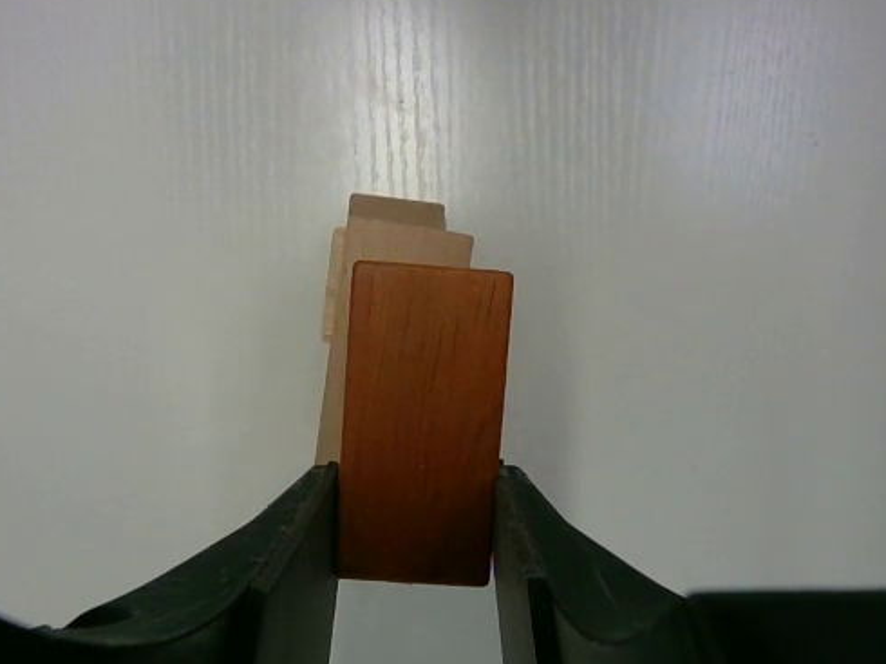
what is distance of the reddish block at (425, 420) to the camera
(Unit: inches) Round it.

5 inches

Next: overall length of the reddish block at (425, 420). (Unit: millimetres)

60 millimetres

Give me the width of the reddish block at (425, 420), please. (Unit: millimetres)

29 millimetres

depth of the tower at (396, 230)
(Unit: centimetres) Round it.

17 centimetres

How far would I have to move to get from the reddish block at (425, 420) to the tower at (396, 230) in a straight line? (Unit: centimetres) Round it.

6 centimetres

